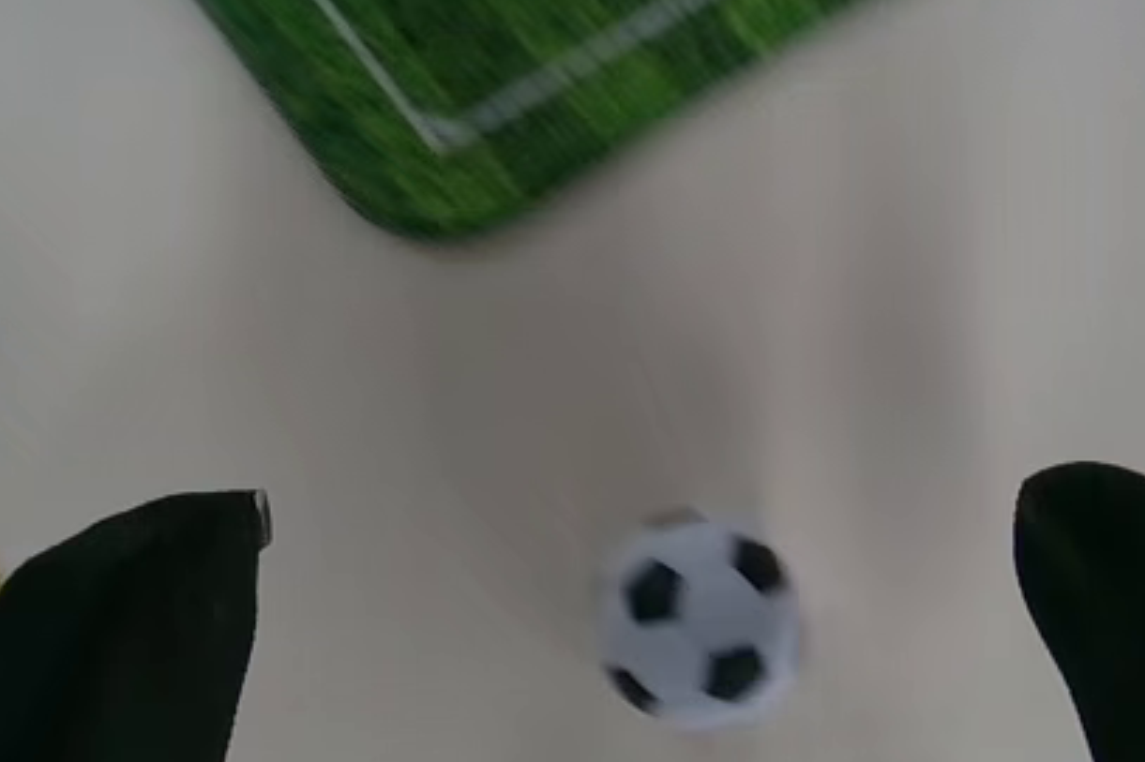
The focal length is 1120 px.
[INFO] estimated width of the ball: 2 cm
